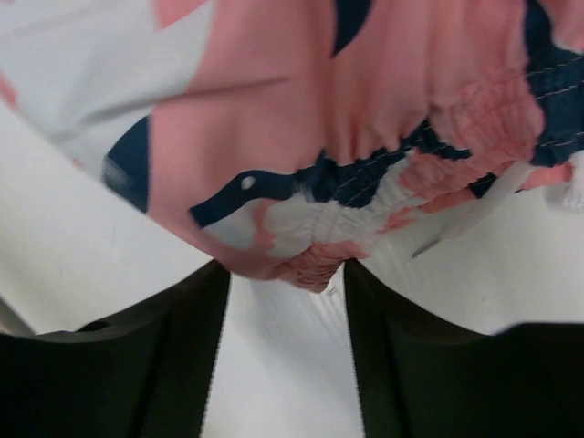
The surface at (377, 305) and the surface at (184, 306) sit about 5 cm from each other.
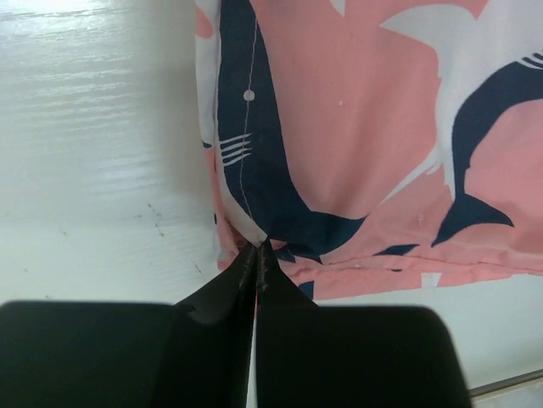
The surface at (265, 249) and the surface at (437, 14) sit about 11 cm from each other.
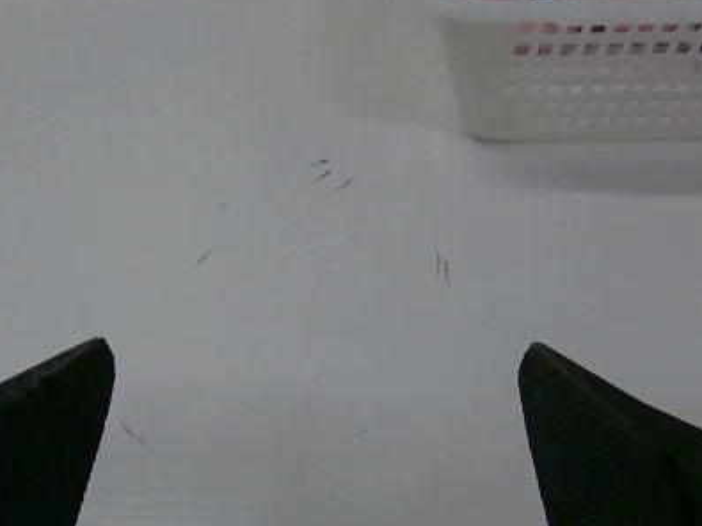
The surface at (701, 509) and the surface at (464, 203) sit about 29 cm from each other.
